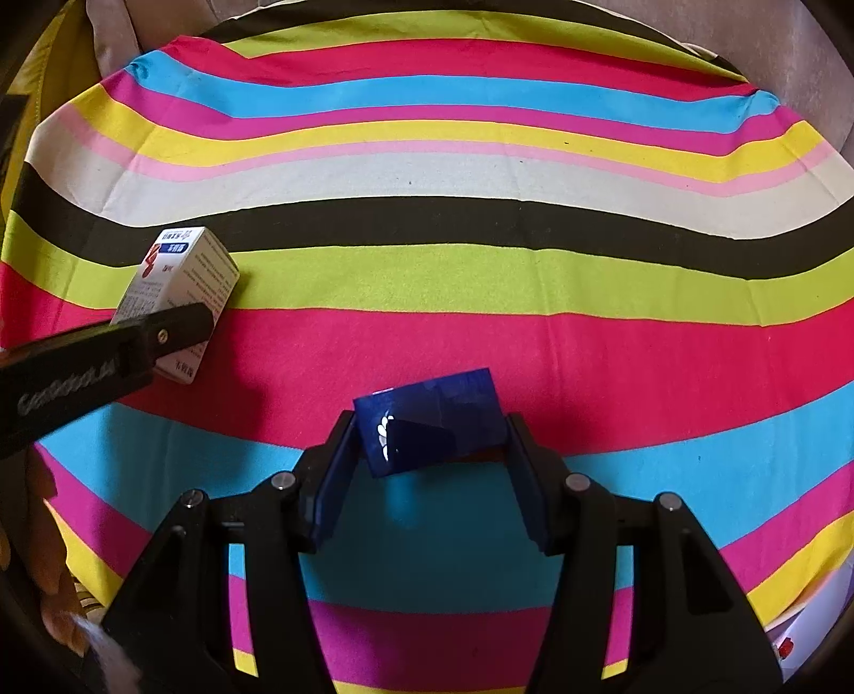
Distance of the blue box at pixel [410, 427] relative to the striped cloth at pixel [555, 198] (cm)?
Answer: I'd say 17.7 centimetres.
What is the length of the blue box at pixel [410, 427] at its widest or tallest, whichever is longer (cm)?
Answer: Maybe 4.6 centimetres.
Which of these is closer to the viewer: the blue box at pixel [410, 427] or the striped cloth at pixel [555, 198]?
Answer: It's the blue box.
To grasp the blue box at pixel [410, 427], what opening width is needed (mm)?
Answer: I'd put it at 26 millimetres.
